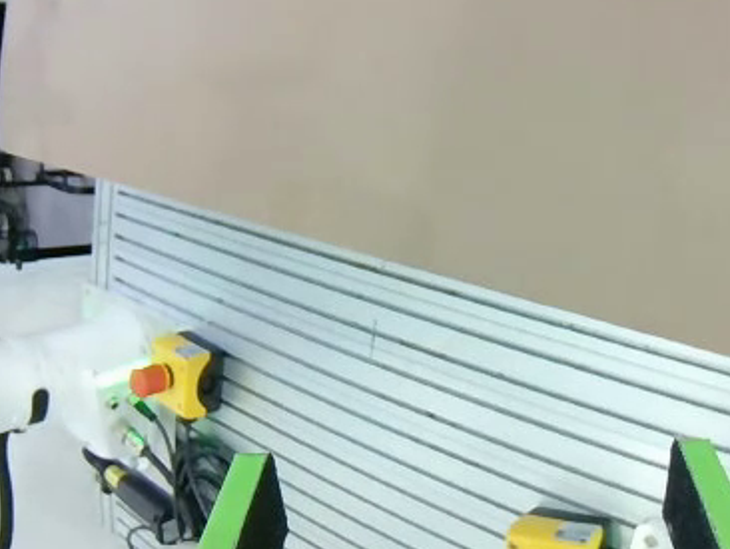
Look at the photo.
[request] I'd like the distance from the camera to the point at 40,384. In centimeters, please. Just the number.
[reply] 81.4
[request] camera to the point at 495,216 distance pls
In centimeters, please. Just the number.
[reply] 44.7
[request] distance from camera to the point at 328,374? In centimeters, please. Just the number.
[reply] 74.6
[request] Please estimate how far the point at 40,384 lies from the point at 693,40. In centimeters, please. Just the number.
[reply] 78.0
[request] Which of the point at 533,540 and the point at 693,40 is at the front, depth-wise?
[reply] point at 693,40
